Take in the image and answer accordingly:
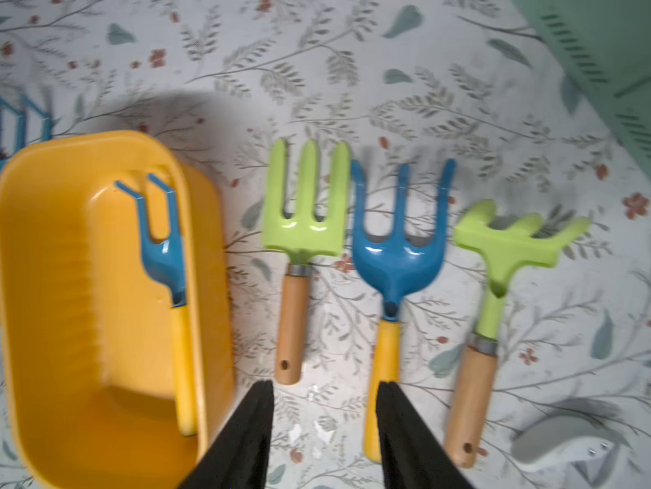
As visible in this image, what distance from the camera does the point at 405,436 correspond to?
2.71 inches

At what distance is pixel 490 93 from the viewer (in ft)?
0.683

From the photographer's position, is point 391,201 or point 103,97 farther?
point 103,97

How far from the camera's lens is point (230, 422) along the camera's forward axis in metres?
0.074

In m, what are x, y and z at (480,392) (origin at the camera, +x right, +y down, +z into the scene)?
(0.114, 0.101, 0.201)

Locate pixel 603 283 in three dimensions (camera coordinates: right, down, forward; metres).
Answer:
(0.208, 0.027, 0.202)

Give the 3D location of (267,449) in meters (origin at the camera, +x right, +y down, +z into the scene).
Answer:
(-0.019, 0.061, 0.089)

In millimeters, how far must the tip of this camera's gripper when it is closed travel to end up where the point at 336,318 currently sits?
146

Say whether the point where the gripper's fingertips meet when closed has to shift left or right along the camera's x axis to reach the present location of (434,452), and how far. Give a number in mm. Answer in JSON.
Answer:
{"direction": "right", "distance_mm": 24}

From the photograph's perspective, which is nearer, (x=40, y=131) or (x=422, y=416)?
(x=422, y=416)

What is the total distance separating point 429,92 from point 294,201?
13.7 centimetres

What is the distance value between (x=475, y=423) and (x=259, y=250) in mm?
212

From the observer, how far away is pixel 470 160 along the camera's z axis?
0.214 meters

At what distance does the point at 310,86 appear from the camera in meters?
0.233

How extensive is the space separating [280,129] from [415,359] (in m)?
0.217

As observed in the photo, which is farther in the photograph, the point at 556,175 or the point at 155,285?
the point at 155,285

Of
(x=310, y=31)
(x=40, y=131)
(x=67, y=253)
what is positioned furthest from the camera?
(x=40, y=131)

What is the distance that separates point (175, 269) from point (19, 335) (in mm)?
120

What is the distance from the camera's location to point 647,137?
0.580 feet

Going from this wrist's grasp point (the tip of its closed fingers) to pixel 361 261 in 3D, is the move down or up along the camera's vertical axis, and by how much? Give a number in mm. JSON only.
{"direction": "up", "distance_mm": 37}

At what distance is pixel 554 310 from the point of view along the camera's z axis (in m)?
0.209

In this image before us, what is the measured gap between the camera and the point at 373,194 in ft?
0.753

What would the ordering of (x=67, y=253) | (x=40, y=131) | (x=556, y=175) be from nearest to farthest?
(x=556, y=175)
(x=67, y=253)
(x=40, y=131)

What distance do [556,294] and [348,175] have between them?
18.3 cm

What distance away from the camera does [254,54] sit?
240mm

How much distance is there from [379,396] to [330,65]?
23.3 cm

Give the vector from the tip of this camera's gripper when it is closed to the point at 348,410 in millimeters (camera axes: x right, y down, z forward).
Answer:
(19, 86, 147)
